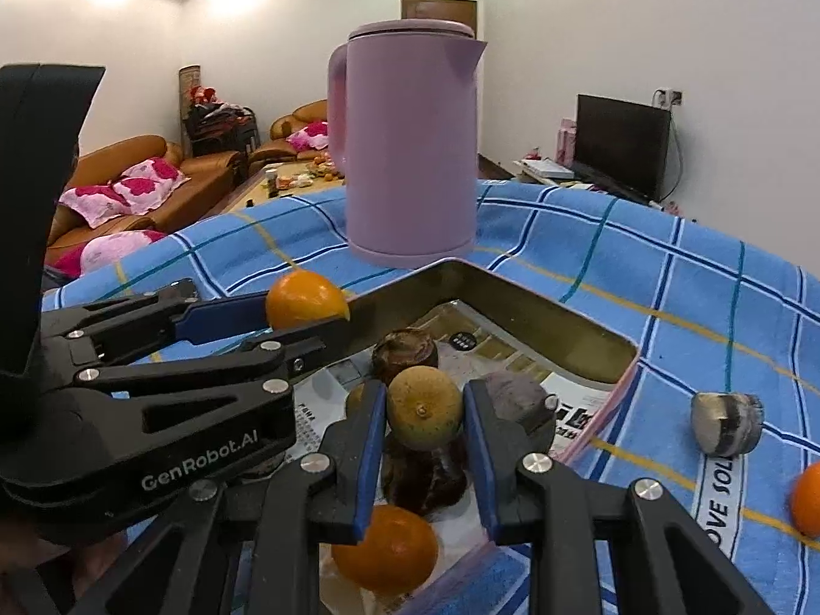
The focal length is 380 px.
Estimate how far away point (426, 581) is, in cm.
10.8
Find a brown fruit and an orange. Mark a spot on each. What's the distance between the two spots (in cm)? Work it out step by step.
Brown fruit: at (424, 407), depth: about 10.9 cm
Orange: at (394, 558), depth: about 10.6 cm
Gap across the image: about 5.8 cm
Depth gap = 10.9 - 10.6 = 0.3 cm
Total distance = sqrt(gap across the image^2 + depth gap^2) = sqrt(5.8^2 + 0.3^2) = 5.8 cm
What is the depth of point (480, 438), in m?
0.090
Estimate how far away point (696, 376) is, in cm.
21.6
